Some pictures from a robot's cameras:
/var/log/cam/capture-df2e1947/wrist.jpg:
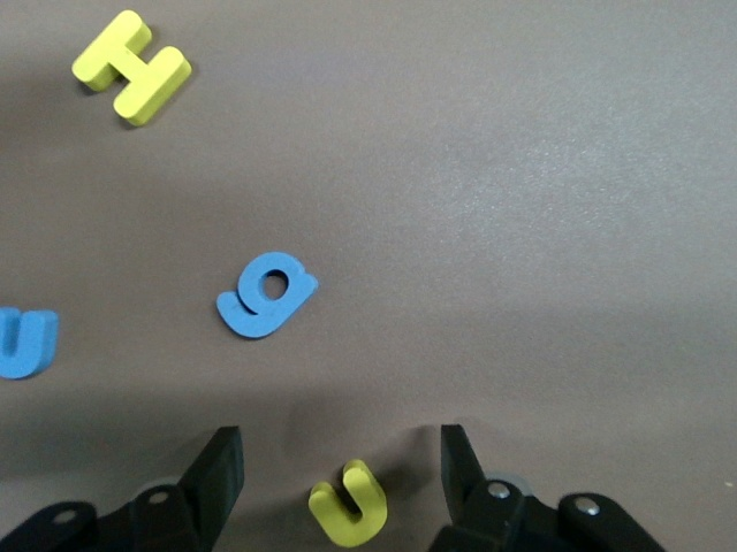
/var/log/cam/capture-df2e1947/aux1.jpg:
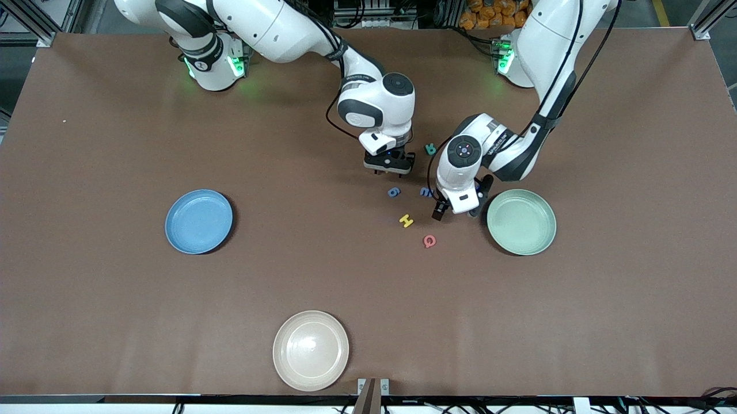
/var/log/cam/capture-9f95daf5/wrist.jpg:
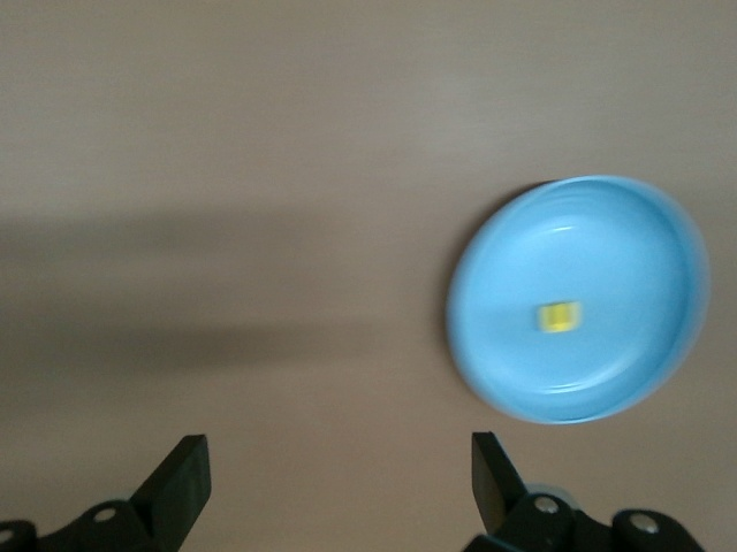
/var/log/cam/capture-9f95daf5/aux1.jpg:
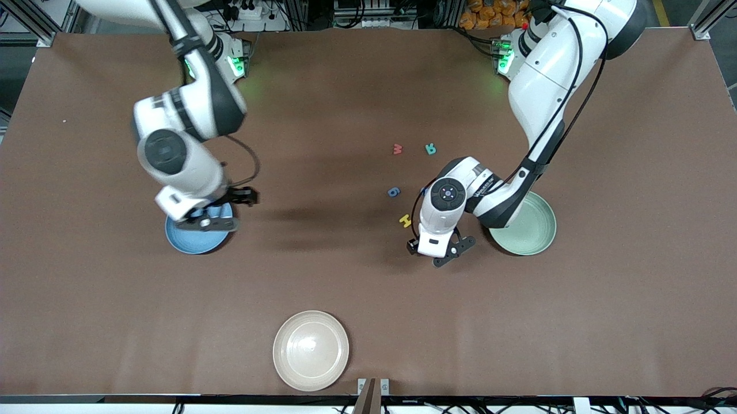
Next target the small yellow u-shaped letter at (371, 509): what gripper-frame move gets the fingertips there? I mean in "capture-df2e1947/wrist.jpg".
Right 0.011 m; down 0.019 m; back 0.013 m.
